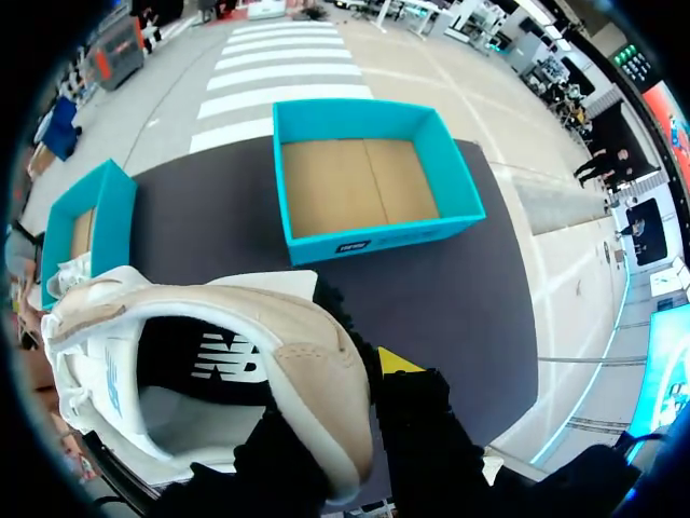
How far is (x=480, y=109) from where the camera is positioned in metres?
2.053

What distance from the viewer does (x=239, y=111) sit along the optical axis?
1278mm

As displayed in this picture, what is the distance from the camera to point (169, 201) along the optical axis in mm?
371

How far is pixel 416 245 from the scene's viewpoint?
1.639ft

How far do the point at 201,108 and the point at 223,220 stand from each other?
1.800m

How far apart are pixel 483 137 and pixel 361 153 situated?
2.208 meters

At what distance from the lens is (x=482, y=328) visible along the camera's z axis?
508 millimetres

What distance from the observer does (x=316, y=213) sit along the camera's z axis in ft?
1.481

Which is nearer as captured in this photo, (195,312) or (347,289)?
(195,312)

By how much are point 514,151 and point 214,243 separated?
303.8 centimetres

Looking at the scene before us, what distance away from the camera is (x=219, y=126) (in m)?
1.216

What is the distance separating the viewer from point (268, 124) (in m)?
1.314

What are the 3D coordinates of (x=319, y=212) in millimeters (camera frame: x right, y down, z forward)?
(-83, -109, 454)

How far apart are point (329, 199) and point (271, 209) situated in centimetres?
12.5

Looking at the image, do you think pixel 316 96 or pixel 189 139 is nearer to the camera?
pixel 189 139

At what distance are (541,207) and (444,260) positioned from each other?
2490 millimetres

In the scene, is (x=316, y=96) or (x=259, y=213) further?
(x=316, y=96)

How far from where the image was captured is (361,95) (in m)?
1.586

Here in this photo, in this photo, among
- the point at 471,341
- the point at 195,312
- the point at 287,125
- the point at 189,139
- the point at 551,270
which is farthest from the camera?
the point at 551,270

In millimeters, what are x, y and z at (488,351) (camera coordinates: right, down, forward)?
(341, 227, 502)

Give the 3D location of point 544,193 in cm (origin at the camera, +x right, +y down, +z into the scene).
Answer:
(234.0, -90.7, 206.4)

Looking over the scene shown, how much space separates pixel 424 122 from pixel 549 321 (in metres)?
2.317

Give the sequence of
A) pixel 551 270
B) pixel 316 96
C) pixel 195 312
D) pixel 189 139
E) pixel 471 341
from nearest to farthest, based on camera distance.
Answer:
1. pixel 195 312
2. pixel 471 341
3. pixel 189 139
4. pixel 316 96
5. pixel 551 270
